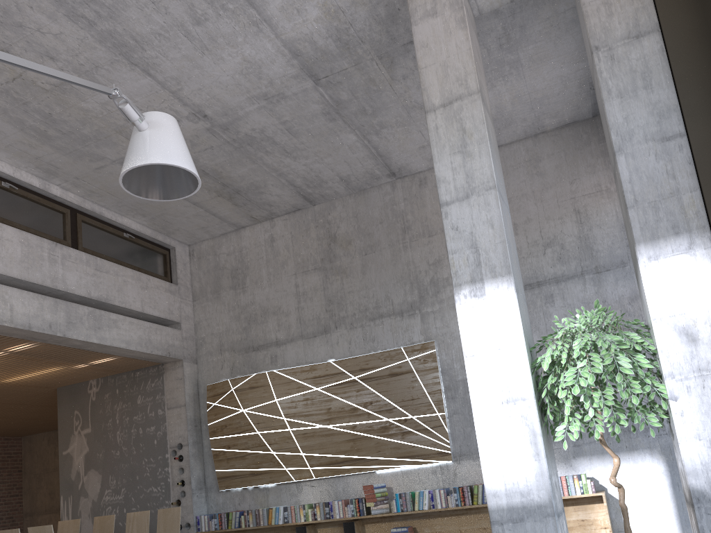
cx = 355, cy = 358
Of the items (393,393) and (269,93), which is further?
(393,393)

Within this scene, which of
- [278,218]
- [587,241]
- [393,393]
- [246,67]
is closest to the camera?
[246,67]

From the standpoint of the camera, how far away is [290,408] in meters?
8.15

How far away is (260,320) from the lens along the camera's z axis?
8.81 m

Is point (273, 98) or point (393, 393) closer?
point (273, 98)

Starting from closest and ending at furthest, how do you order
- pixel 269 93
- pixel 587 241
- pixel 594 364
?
pixel 594 364 → pixel 269 93 → pixel 587 241

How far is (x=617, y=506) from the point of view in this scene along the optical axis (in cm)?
663

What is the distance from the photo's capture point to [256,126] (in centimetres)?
663

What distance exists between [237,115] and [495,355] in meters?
4.11

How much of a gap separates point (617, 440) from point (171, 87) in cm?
504

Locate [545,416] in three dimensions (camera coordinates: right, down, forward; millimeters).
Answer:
(1206, 372, 3865)

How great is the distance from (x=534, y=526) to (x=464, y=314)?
1422mm

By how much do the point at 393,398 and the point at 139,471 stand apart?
13.1ft

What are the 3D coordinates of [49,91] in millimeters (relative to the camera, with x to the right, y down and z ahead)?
(-2850, -2489, 5674)

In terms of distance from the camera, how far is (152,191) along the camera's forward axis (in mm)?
3551

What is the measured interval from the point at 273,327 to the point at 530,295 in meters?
3.57

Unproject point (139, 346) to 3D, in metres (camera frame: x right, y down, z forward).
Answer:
(-2.87, -0.15, 8.10)

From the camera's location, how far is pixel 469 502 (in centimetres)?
701

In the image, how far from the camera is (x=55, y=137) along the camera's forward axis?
20.9 ft

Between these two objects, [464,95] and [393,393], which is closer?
[464,95]

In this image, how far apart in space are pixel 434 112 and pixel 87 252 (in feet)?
16.9

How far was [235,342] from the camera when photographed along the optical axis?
29.3 feet

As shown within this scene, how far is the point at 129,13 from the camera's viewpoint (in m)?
4.89
